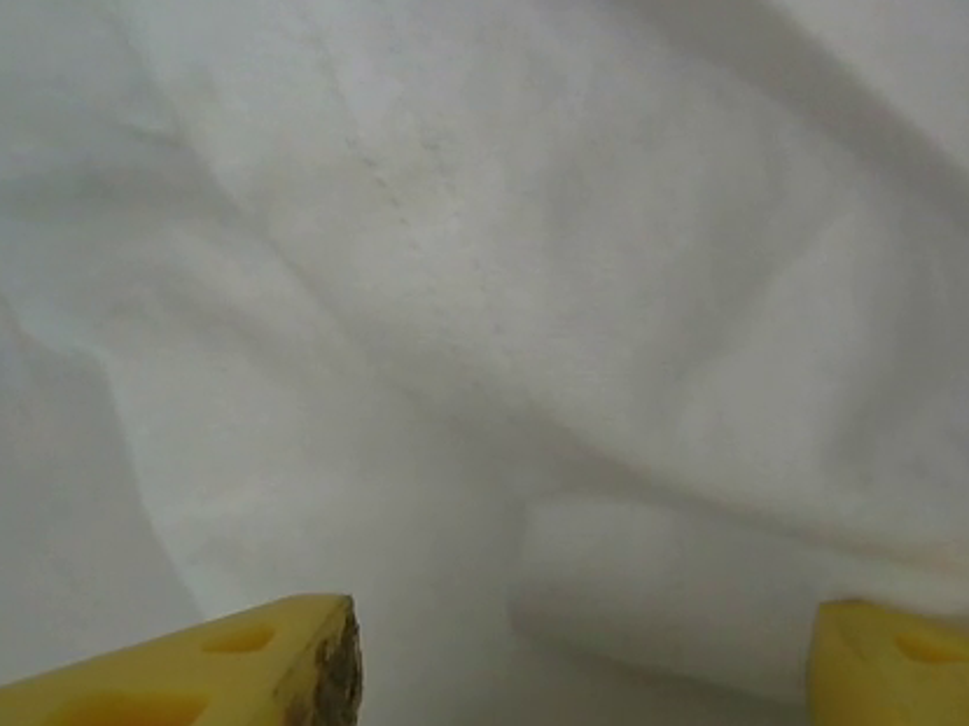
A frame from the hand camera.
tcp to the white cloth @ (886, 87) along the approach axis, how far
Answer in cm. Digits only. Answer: 7
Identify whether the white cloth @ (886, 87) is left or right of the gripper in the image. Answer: right
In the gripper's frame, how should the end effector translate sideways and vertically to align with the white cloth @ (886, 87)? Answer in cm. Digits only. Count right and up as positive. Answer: 4, 4
